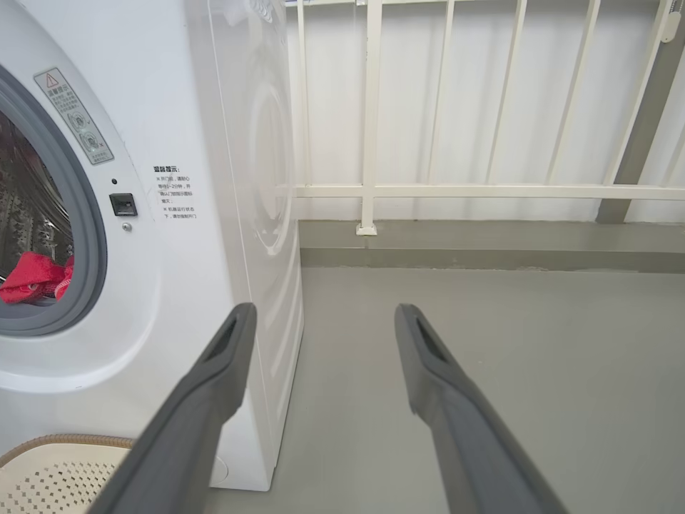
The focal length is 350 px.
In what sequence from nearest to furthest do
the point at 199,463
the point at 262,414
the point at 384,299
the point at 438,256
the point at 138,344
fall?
the point at 199,463 < the point at 138,344 < the point at 262,414 < the point at 384,299 < the point at 438,256

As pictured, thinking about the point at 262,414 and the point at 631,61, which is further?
the point at 631,61

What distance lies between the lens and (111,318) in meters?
0.388

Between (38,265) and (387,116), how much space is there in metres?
1.133

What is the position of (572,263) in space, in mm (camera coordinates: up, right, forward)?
(-25, 765, 1219)

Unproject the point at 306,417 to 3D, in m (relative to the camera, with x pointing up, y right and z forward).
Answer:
(-0.320, -0.072, 0.668)

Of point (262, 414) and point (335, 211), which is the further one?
point (335, 211)

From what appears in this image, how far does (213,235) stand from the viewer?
1.049ft

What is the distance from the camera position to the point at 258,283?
44.7 centimetres

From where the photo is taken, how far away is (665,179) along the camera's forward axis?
1260 mm

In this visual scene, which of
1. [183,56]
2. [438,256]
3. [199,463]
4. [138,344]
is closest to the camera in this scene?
[199,463]

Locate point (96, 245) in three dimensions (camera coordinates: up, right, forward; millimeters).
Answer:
(13, -256, 344)

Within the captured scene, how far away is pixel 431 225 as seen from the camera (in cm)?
142.8

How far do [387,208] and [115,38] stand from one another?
1.271 metres

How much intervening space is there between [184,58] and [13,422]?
579mm

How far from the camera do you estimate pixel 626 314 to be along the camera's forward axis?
100.4cm

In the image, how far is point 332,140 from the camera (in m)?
1.302

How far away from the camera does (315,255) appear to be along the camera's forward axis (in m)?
1.254

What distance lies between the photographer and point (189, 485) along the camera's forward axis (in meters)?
0.056

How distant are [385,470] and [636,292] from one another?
1017 millimetres

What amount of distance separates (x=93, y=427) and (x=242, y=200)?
0.399 metres

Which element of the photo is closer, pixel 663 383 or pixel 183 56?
pixel 183 56

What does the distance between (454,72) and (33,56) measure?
3.979 feet
